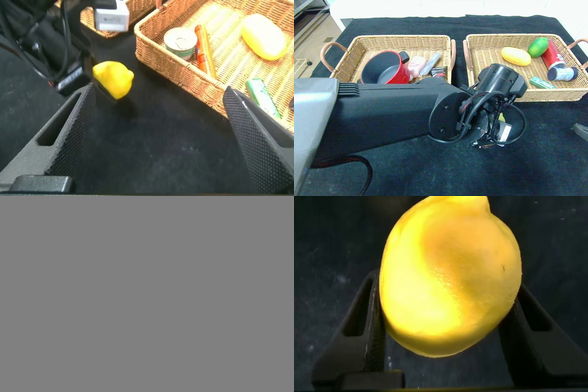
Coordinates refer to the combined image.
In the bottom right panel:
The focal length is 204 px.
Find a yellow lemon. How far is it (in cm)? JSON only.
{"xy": [450, 266], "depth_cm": 7.3}
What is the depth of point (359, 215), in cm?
12.9
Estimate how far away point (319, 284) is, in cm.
13.2
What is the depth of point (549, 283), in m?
0.171
